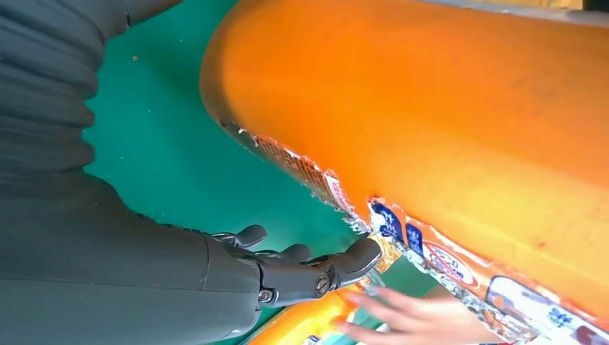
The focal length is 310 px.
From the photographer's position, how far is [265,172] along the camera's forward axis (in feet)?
0.974

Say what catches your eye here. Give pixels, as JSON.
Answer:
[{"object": "bottle", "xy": [445, 122]}]

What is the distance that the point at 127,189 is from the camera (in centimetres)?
24.5

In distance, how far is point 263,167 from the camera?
11.55 inches
